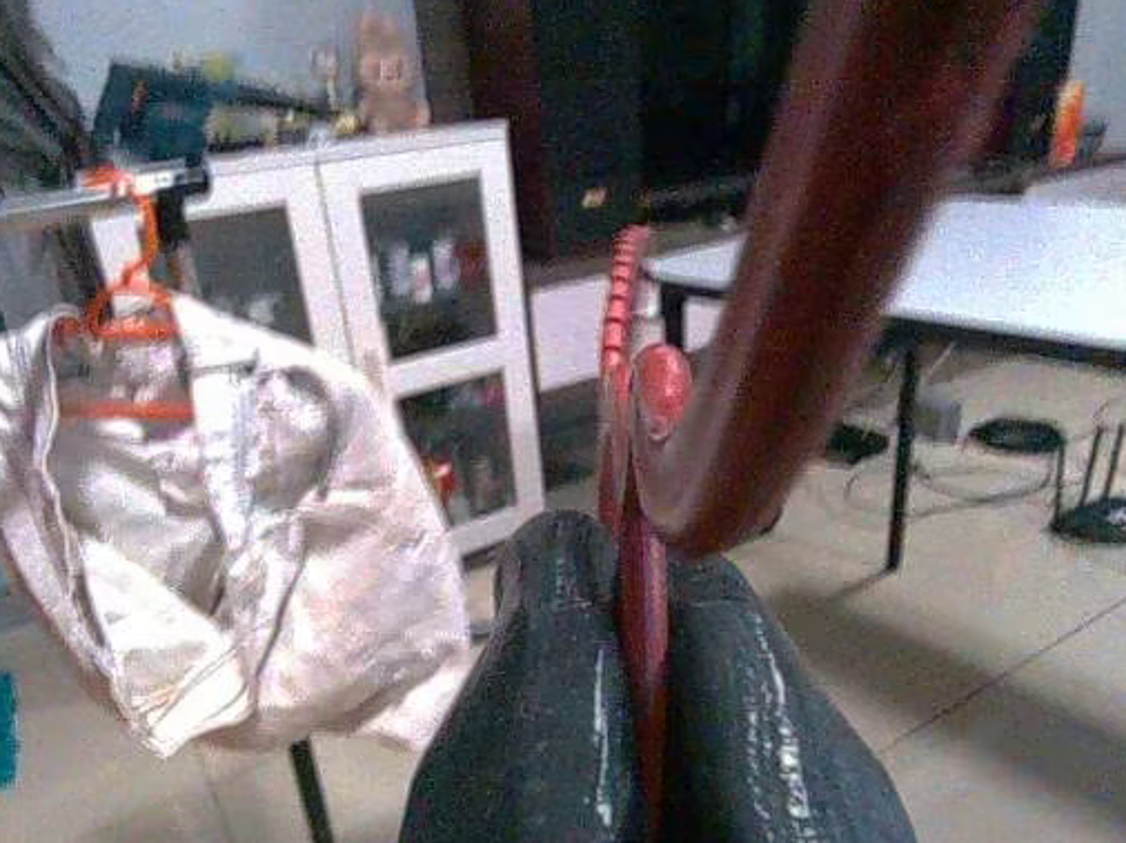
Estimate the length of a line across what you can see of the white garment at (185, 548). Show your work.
Physical span ≈ 28.5 cm
Endpoints: (44, 616), (407, 444)
Span in pixels = sqrt((407 - 44)^2 + (616 - 444)^2) = 402 px
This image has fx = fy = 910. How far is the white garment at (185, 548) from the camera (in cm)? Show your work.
Depth = focal length * physical span / span in pixels = 910 * 28.5 / 402 = 64.5 cm
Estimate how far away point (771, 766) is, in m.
0.061
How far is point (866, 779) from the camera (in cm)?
6.2
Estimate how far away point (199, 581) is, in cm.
66.3
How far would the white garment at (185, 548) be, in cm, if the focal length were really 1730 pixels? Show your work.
Depth = focal length * physical span / span in pixels = 1730 * 28.5 / 402 = 122.6 cm
